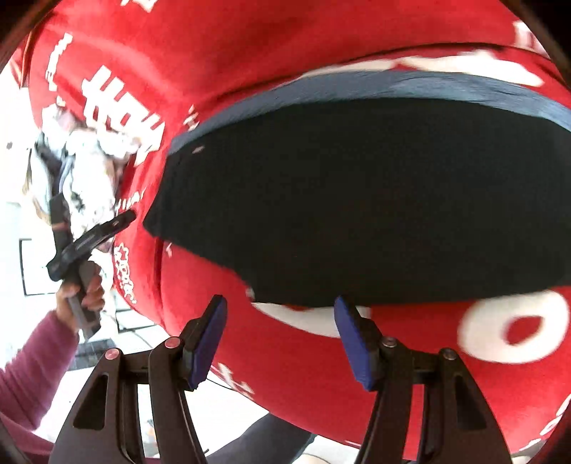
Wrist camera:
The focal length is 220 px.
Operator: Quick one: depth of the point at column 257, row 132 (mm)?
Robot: Approximately 216 mm.
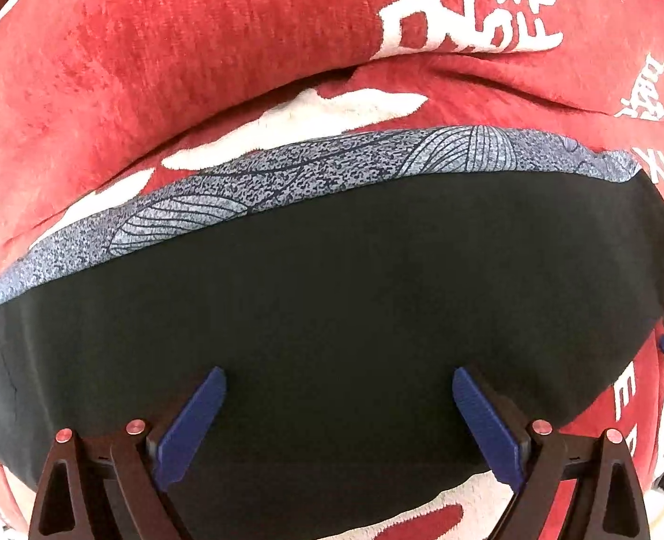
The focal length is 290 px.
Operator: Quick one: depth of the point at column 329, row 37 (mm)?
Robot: Approximately 130 mm.
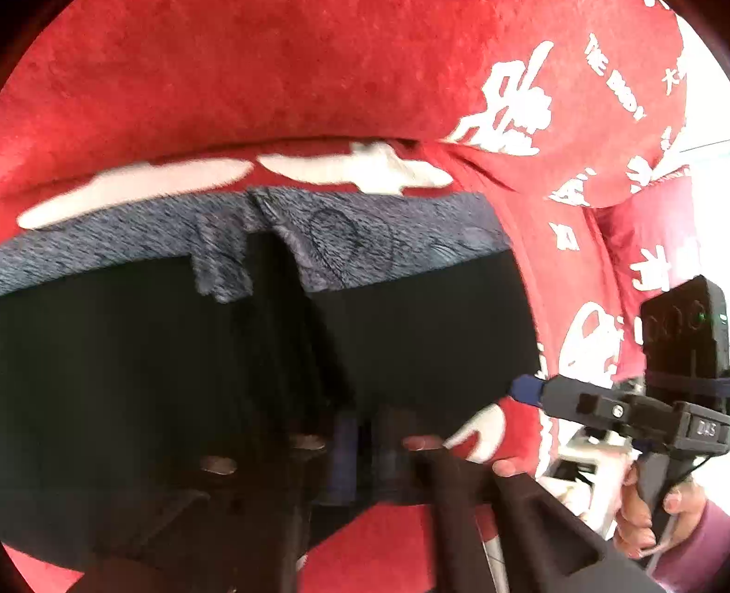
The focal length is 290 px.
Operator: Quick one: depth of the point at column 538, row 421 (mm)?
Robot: Approximately 277 mm.
